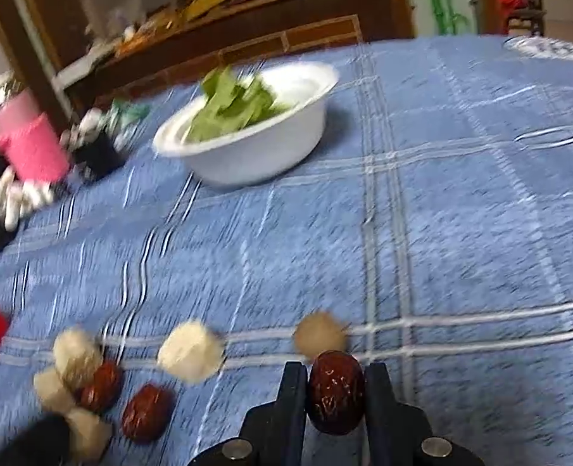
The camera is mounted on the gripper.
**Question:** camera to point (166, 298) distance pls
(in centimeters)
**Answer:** 22.0 cm

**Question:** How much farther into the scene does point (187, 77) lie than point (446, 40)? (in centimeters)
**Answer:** 69.7 cm

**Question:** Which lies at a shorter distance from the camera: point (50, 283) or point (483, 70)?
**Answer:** point (50, 283)

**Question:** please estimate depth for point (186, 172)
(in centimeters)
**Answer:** 34.3 cm

